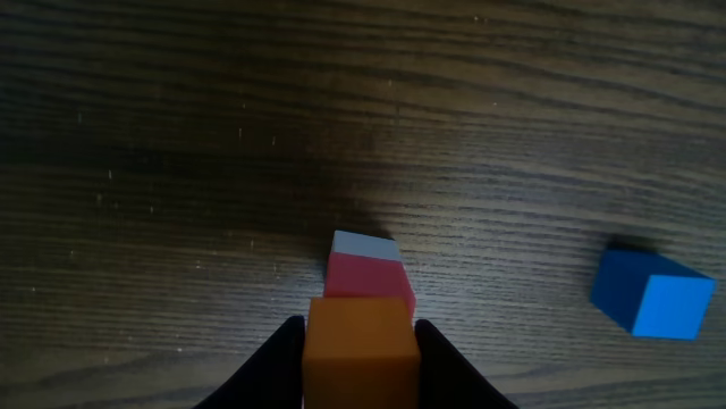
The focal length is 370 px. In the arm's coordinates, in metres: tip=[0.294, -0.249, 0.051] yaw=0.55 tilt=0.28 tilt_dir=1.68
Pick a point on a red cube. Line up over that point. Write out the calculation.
Red cube: at (369, 276)
Going straight down, the gripper lands at: (355, 341)
Error right in the picture ≈ 0.006 m
Error up in the picture ≈ 0.007 m
Picture right, in the arm's axes = (cos(yaw), sin(yaw)) = (cos(0.55), sin(0.55)) = (0.853, 0.523)
Picture up, in the arm's axes = (-sin(yaw), cos(yaw)) = (-0.523, 0.853)
Move = error right · picture right + error up · picture up = 0.006 · (0.853, 0.523) + 0.007 · (-0.523, 0.853) = (0.001, 0.009) m
Goal = tip + move = (0.294, -0.249) + (0.001, 0.009) = (0.295, -0.240) m
Length of the move = √(0.001² + 0.009²) = 0.009 m
Lined up already (within 0.02 m)? 0.009 < 0.02, so yes
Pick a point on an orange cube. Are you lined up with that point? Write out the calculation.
Orange cube: at (360, 355)
Going straight down, the gripper lands at: (355, 341)
Error right in the picture ≈ 0.000 m
Error up in the picture ≈ 0.006 m (as if seen from straight overhead; perspective puts the point's pixel below the landing spot)
Picture right, in the arm's axes = (cos(yaw), sin(yaw)) = (cos(0.55), sin(0.55)) = (0.853, 0.523)
Picture up, in the arm's axes = (-sin(yaw), cos(yaw)) = (-0.523, 0.853)
Move = error right · picture right + error up · picture up = 0.000 · (0.853, 0.523) + 0.006 · (-0.523, 0.853) = (-0.003, 0.005) m
Goal = tip + move = (0.294, -0.249) + (-0.003, 0.005) = (0.291, -0.244) m
Length of the move = √((-0.003)² + 0.005²) = 0.006 m
Lined up (within 0.02 m)? 0.006 < 0.02, so yes
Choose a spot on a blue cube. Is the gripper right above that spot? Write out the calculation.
Blue cube: at (651, 297)
Going straight down, the gripper lands at: (355, 341)
Error right in the picture ≈ 0.113 m
Error up in the picture ≈ -0.007 m (as if seen from straight overhead; perspective puts the point's pixel above the landing spot)
Picture right, in the arm's axes = (cos(yaw), sin(yaw)) = (cos(0.55), sin(0.55)) = (0.853, 0.523)
Picture up, in the arm's axes = (-sin(yaw), cos(yaw)) = (-0.523, 0.853)
Move = error right · picture right + error up · picture up = 0.113 · (0.853, 0.523) + (-0.007) · (-0.523, 0.853) = (0.100, 0.053) m
Goal = tip + move = (0.294, -0.249) + (0.100, 0.053) = (0.394, -0.196) m
Length of the move = √(0.100² + 0.053²) = 0.113 m
Lined up (within 0.02 m)? 0.113 ≥ 0.02, so no
